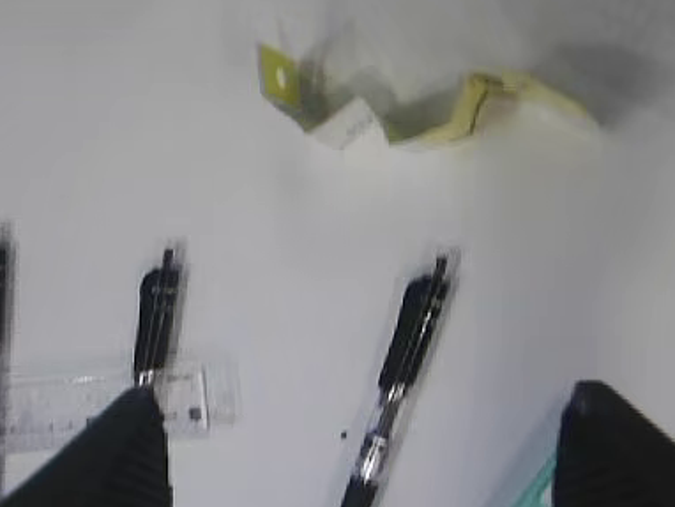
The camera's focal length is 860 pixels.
depth reading for the spot at pixel (112,143): 39.5 cm
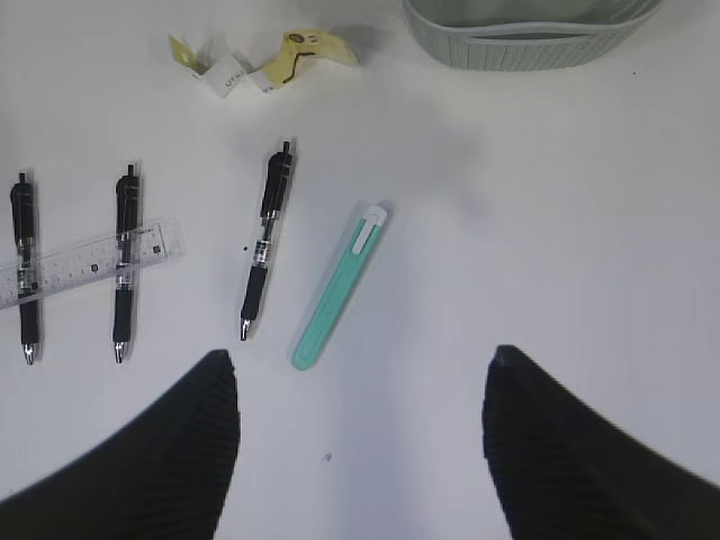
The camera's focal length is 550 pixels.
depth reading for the spot at pixel (583,160): 37.5 cm
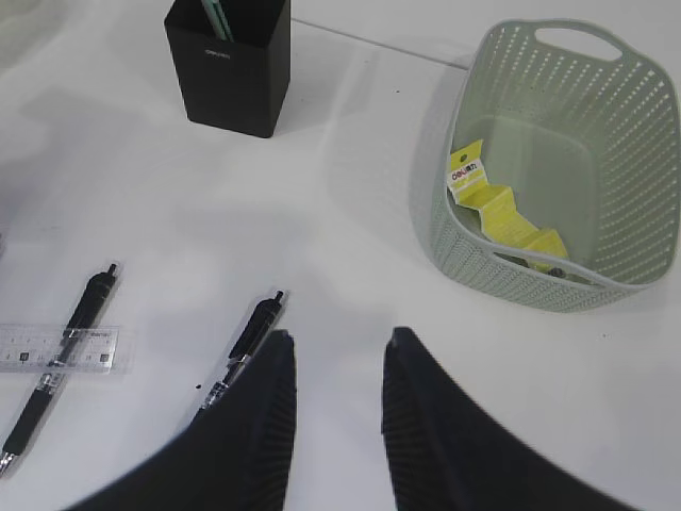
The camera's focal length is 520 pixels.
depth reading for the spot at pixel (52,309): 36.6 cm
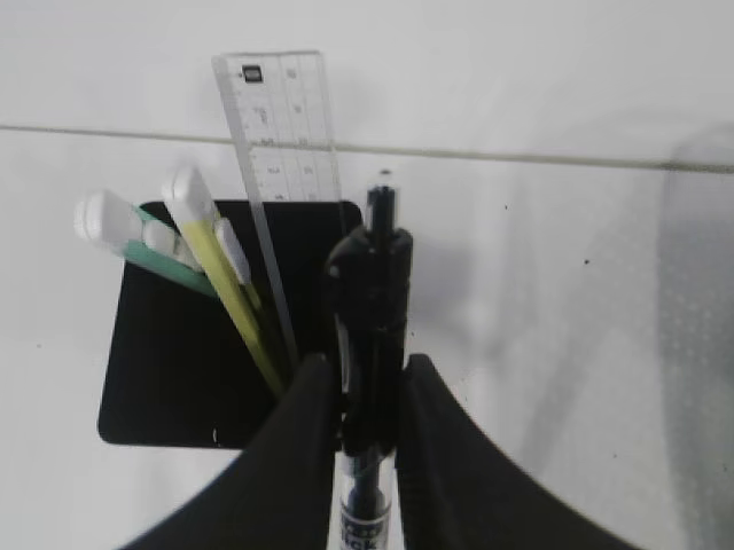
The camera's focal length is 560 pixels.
depth reading for the spot at pixel (485,235): 27.1 cm
